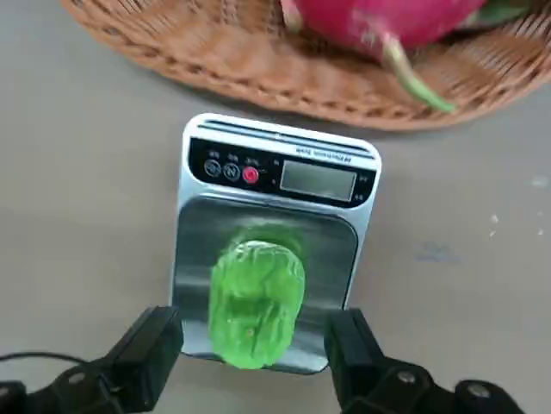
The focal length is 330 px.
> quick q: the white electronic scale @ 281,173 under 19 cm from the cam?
no
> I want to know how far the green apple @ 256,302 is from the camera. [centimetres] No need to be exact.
Estimated at 19 cm.
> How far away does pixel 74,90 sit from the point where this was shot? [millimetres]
Roughly 255 mm.
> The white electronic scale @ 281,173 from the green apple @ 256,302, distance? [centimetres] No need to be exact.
Roughly 10 cm in a straight line.
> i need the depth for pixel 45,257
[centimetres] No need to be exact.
Around 30 cm.
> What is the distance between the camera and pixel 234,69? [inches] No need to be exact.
Pixel 234,69 sits about 8 in away.
